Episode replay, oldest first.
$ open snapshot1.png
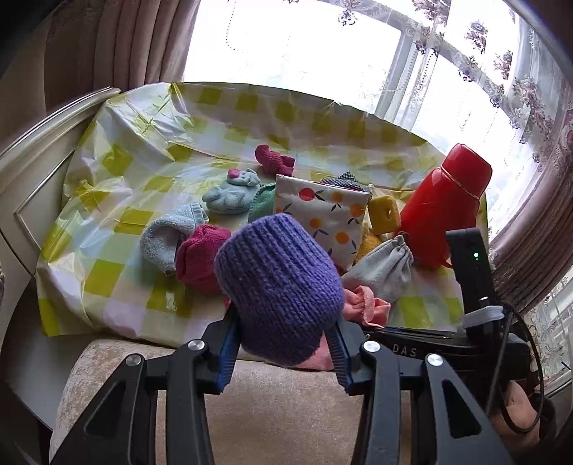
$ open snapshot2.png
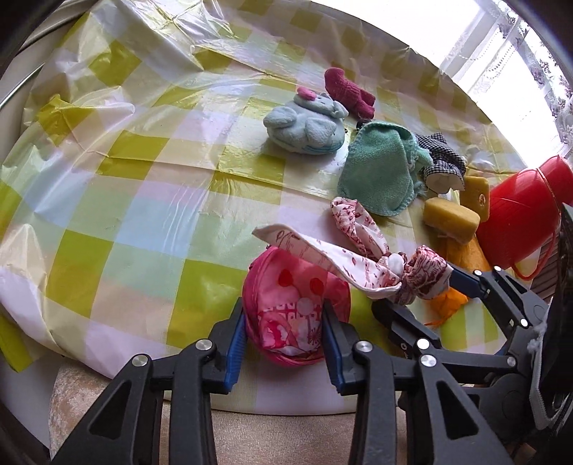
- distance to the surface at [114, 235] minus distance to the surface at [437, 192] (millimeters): -132
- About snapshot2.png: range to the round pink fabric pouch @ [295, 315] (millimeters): 103
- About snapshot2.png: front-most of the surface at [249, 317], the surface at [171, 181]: surface at [249, 317]
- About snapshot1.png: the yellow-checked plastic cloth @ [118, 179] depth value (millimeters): 315
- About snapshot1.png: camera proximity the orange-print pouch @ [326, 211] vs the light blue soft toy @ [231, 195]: orange-print pouch
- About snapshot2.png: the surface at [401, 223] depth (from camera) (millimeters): 199
